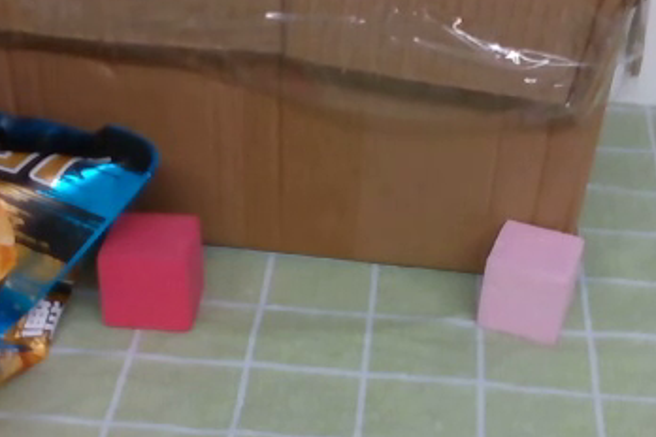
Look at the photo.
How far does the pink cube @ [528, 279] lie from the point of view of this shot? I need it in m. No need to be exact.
I'd estimate 0.52 m.
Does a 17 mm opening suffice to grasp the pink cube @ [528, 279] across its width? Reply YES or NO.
NO
